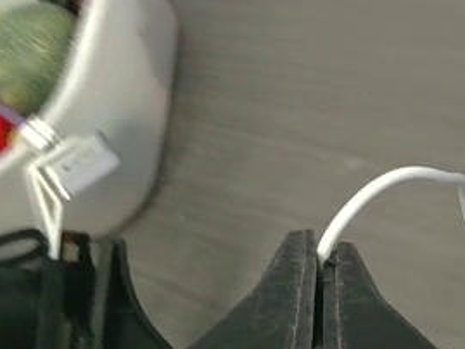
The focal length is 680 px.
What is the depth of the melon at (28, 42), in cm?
66.2
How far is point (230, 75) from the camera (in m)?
0.663
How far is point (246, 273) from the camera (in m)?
0.528
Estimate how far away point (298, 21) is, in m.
0.665
